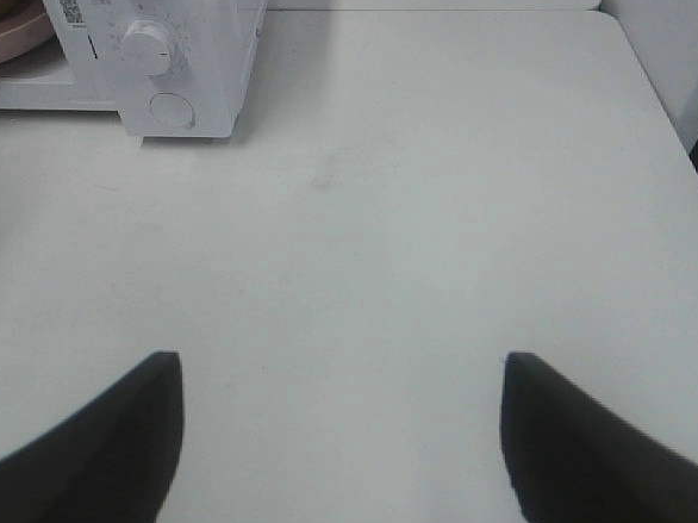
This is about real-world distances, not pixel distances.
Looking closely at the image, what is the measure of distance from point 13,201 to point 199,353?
0.228 meters

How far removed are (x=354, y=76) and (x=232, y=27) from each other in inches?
5.72

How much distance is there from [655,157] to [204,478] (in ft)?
1.448

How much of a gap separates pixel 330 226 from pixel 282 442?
0.577 ft

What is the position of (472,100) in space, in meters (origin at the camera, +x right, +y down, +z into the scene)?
(0.119, -0.156, 0.573)

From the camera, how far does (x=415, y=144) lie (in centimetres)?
53.2

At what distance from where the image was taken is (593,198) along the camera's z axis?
1.593 feet

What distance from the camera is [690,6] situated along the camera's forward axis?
1.726 ft

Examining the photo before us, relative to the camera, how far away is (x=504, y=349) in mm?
396

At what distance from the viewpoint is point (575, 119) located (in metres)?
0.551

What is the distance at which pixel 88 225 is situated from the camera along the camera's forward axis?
1.552 feet

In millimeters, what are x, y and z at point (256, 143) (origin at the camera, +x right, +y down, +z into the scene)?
(-84, -107, 536)

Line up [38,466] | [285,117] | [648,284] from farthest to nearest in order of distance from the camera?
[285,117], [648,284], [38,466]

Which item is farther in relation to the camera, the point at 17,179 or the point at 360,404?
the point at 17,179

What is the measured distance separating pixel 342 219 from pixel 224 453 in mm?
200

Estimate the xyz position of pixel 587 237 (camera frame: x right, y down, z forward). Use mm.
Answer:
(182, -18, 458)

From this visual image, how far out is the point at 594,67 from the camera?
60.6 cm

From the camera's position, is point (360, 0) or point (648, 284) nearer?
point (648, 284)

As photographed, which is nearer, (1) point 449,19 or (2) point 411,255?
(2) point 411,255

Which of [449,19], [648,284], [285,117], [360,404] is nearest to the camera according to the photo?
[360,404]

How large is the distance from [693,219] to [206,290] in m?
0.377

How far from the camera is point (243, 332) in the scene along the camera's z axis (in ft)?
1.335

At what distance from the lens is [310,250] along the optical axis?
454mm
